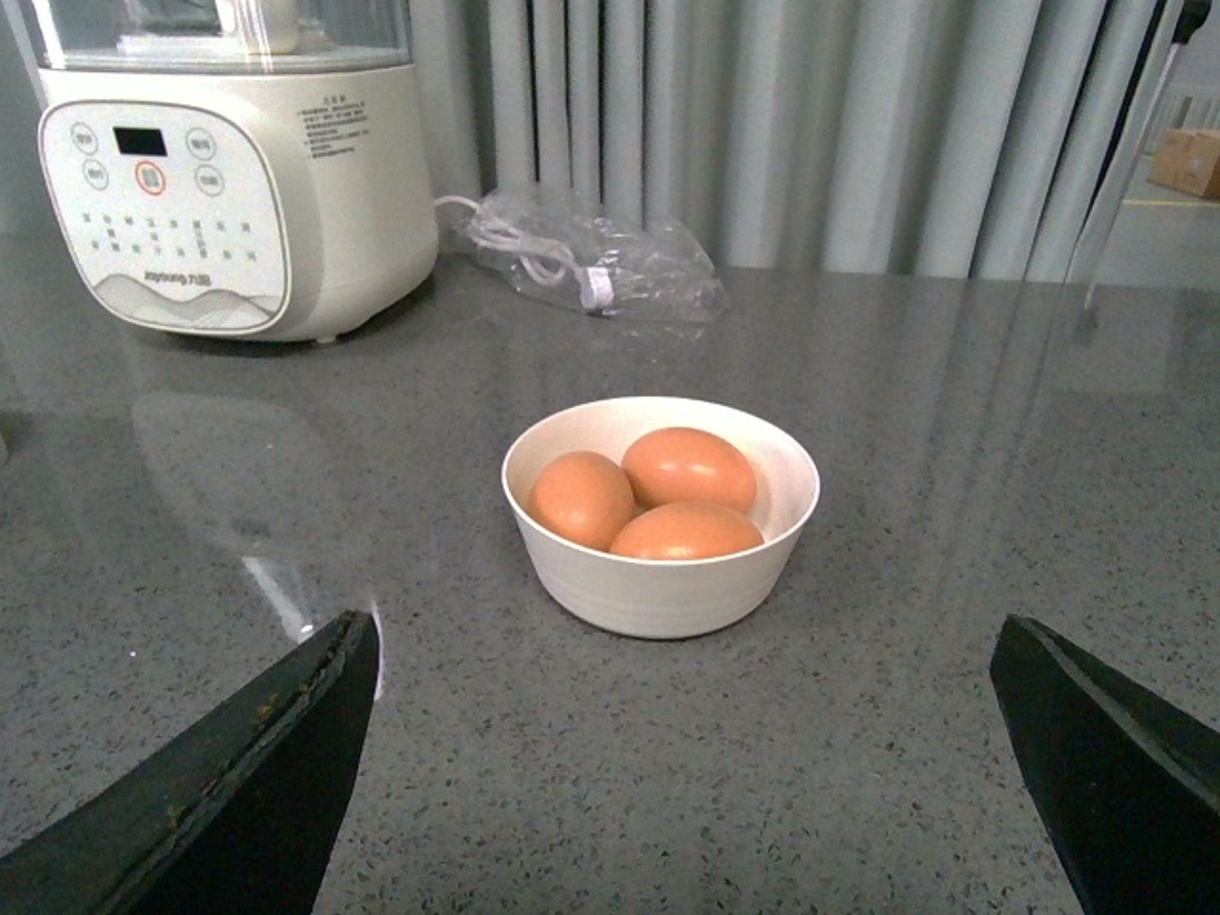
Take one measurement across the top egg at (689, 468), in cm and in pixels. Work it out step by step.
Actual span ≈ 5.3 cm
Endpoints: (622, 466), (753, 471)
Span in the image = sqrt((753 - 622)^2 + (471 - 466)^2) = 131 px
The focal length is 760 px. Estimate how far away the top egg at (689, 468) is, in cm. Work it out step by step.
Distance = focal length * actual span / span in the image = 760 * 5.3 / 131 = 30.7 cm
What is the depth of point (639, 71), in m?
0.609
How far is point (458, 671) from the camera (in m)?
0.256
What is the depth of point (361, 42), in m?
0.574
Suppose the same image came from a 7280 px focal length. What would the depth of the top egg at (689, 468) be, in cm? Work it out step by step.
Distance = focal length * actual span / span in the image = 7280 * 5.3 / 131 = 294.5 cm
